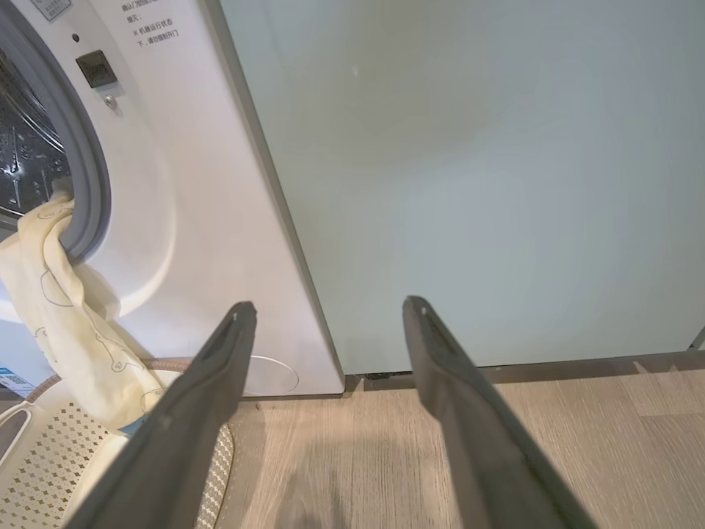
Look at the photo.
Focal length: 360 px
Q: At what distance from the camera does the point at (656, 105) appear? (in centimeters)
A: Roughly 24 cm from the viewpoint.
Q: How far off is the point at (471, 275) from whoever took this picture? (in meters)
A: Approximately 0.35 m.
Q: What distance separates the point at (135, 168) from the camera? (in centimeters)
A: Around 30 cm.
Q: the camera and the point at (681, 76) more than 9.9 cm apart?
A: Yes
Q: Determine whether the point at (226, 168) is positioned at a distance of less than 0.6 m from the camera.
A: Yes
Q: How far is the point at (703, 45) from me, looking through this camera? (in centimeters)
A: Estimated at 22 cm.
